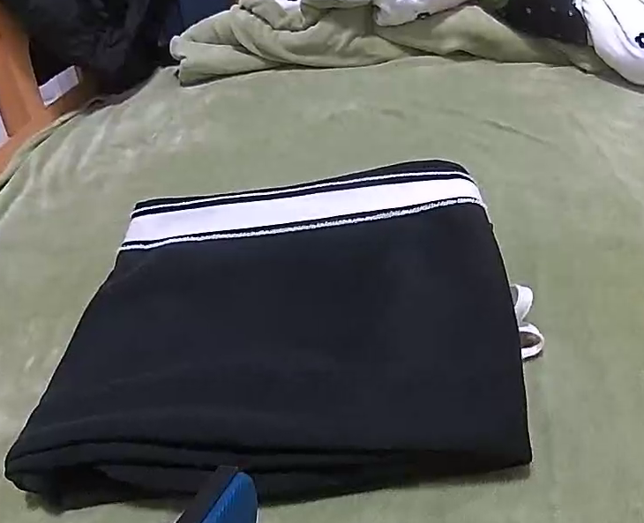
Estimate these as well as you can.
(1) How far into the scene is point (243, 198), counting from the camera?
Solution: Estimated at 0.48 meters.
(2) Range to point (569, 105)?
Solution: Maybe 0.64 meters.
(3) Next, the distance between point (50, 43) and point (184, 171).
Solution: Around 0.53 meters, point to point.
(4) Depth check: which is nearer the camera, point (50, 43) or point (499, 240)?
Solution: Point (499, 240) is nearer.
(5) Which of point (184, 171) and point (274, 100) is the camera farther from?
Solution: Point (274, 100).
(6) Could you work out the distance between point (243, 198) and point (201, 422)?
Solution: Somewhere around 0.23 meters.
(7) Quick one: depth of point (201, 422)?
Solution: The camera is 0.30 meters from point (201, 422).
